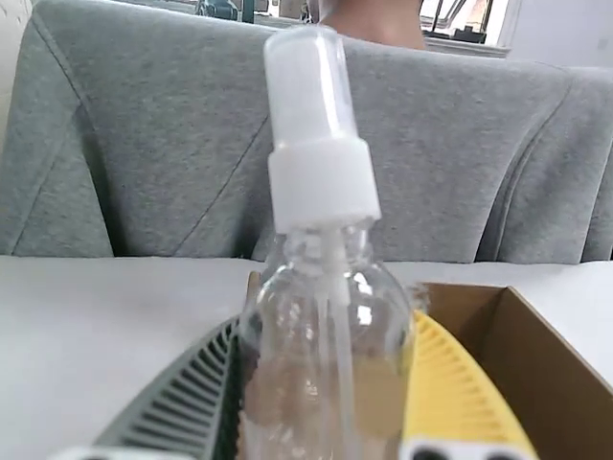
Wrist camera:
Along the camera's viewing axis, the grey sofa at (145, 144) is 31.8 centimetres out.
From where the picture was taken, the point at (58, 55) is about 28.7 centimetres away.
The depth gap between the point at (200, 266) and the farther point at (451, 25) is 188.9 centimetres.
The camera is separated from the point at (566, 442) by 19.8 centimetres.
Going straight from the point at (292, 270) to the grey sofa at (145, 144) covers 25.7 centimetres.
The z-distance from the camera to the point at (488, 50) is 220.6 centimetres.
From the lens, the point at (413, 404) is about 8.6 centimetres away.
Along the camera's viewing axis, the point at (292, 270) is 10.0 centimetres out.
